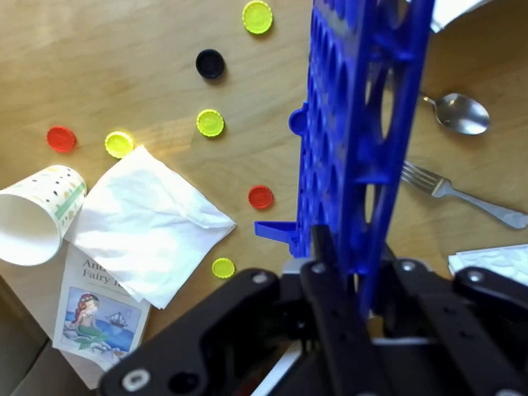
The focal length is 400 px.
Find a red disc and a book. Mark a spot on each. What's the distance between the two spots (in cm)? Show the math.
Red disc: pixel (60, 135), depth ≈ 48.0 cm
Book: pixel (101, 317), depth ≈ 57.8 cm
Offset across the image ≈ 24.4 cm
Depth offset = 57.8 - 48.0 = 9.8 cm
Total distance = sqrt(offset across the image^2 + depth offset^2) = sqrt(24.4^2 + 9.8^2) = 26.3 cm
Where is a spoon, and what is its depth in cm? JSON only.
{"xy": [460, 111], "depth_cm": 46.8}
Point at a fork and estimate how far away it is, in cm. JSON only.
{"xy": [426, 180], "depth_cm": 51.4}
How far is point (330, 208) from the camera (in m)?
0.15
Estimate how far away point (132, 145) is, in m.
0.49
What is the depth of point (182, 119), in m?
0.48
